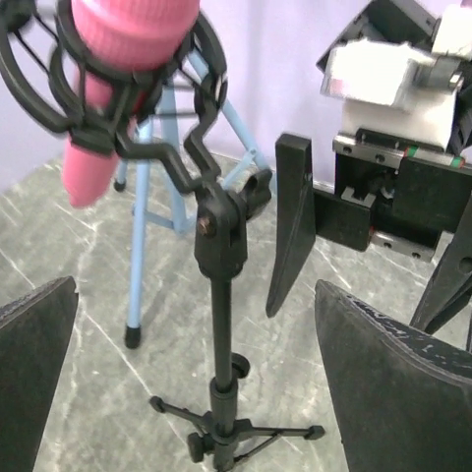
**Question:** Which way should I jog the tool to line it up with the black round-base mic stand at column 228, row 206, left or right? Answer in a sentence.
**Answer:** With respect to the fingers, the black round-base mic stand at column 228, row 206 is located on the right.

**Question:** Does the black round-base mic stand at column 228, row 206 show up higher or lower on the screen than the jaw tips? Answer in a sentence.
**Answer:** In the 2D image, the black round-base mic stand at column 228, row 206 appears higher than the jaw tips.

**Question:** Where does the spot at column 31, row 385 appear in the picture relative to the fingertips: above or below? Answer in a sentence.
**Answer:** In the picture, the spot at column 31, row 385 is below the fingertips.

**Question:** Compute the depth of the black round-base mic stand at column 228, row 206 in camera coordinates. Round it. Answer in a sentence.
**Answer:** The z-distance from the camera to the black round-base mic stand at column 228, row 206 is 18 centimetres.

